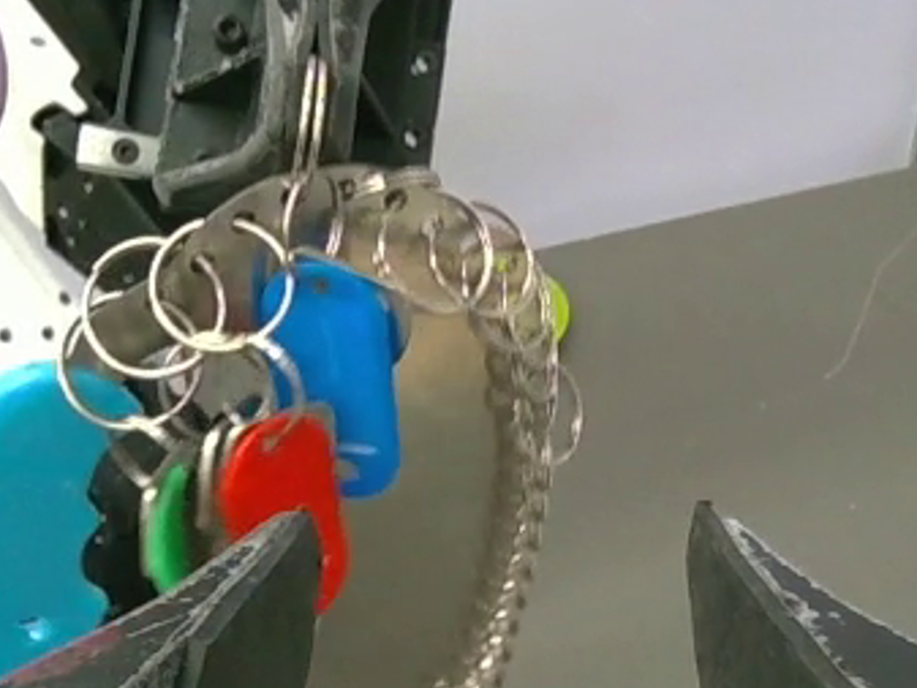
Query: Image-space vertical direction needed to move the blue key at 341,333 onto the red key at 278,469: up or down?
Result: down
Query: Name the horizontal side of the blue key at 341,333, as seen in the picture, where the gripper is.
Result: right
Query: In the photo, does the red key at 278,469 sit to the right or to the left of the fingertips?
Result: left
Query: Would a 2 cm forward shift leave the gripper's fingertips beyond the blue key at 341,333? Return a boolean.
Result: false
